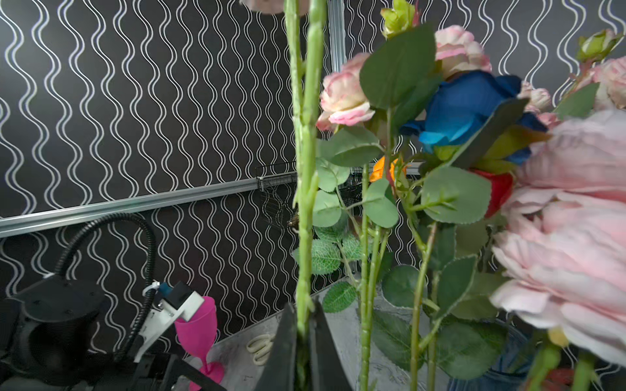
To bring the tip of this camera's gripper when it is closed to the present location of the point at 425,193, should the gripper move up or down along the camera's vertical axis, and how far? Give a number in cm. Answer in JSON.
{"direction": "up", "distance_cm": 4.9}

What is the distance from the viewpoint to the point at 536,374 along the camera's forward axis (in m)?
0.109

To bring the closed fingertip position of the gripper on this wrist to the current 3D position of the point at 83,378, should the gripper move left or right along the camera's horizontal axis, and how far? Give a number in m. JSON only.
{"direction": "left", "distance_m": 0.226}

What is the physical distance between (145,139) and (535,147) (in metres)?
0.635

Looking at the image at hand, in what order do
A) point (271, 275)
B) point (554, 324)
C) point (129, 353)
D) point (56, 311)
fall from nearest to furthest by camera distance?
point (554, 324) < point (56, 311) < point (129, 353) < point (271, 275)

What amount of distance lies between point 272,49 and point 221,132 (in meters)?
0.285

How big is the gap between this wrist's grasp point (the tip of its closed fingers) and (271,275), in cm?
68.2

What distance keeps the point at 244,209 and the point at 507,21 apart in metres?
0.728

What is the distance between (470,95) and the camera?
120mm

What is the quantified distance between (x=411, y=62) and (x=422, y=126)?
4.4 centimetres

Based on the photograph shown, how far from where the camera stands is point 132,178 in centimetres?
50.6

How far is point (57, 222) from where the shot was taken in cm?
42.7

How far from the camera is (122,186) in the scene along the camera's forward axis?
0.499m

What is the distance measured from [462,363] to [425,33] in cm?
20.4

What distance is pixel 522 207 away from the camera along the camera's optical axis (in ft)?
0.385

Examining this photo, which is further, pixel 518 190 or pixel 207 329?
pixel 207 329

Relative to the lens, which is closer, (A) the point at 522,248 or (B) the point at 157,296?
(A) the point at 522,248

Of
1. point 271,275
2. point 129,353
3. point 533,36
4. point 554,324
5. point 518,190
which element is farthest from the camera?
point 271,275

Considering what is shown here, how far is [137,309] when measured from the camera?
53.7 centimetres

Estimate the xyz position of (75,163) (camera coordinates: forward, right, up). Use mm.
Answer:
(453, -467, 50)

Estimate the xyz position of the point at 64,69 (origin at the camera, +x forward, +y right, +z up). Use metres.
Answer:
(0.429, -0.466, 0.221)

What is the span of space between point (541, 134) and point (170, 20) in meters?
0.679

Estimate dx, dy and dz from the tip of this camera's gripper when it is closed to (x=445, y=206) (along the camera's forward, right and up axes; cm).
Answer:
(2.5, 7.9, 4.2)

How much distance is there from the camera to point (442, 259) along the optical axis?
0.424 ft

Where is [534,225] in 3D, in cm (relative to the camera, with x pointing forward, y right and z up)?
(10.6, 11.3, -1.6)

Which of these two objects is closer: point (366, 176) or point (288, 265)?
point (366, 176)

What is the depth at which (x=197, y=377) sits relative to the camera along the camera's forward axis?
0.245m
